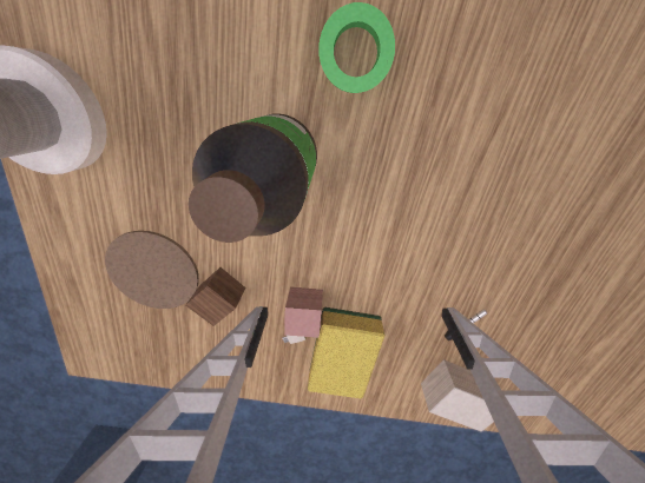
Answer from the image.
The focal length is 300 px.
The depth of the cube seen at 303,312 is 28.7 centimetres.
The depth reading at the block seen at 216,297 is 28.4 centimetres.
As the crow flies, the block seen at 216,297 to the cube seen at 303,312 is 8.3 centimetres.
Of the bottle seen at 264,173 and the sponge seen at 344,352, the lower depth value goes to the bottle.
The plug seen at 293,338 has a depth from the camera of 33.9 centimetres.
